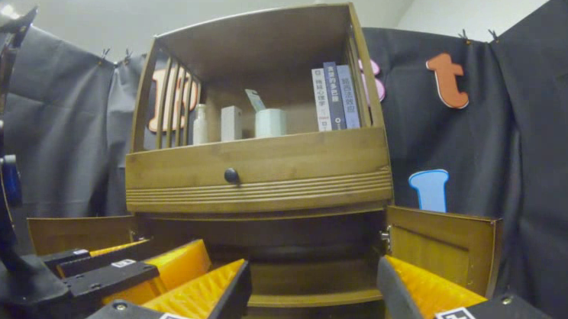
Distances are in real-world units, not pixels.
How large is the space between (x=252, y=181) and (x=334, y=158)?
12.0cm

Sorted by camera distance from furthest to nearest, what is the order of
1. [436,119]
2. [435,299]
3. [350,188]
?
1. [436,119]
2. [350,188]
3. [435,299]

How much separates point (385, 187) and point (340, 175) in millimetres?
65

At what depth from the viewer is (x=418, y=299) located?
0.287 feet

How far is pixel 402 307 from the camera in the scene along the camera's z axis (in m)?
0.092

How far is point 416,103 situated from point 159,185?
0.796 m

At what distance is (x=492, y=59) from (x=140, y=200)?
1.315m

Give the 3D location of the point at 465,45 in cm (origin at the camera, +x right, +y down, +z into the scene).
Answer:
(77.0, -57.6, 73.2)

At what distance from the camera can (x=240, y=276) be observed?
0.134 metres

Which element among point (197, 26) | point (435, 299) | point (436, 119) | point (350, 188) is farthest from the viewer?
point (436, 119)

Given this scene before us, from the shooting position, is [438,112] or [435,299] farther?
[438,112]

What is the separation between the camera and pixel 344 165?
12.83 inches

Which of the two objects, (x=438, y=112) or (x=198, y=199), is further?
(x=438, y=112)

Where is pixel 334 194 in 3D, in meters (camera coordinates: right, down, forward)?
(0.067, 0.054, 0.319)

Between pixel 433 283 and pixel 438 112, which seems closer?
pixel 433 283

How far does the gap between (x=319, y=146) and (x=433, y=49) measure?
83.3 cm

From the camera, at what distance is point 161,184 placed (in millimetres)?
358

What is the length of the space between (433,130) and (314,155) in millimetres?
609

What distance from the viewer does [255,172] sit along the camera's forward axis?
13.61 inches

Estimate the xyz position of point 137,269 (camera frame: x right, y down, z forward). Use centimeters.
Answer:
(-8.8, 7.1, 11.1)

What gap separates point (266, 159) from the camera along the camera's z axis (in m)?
0.346

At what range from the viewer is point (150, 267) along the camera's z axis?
0.386 feet

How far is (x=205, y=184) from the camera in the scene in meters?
0.354
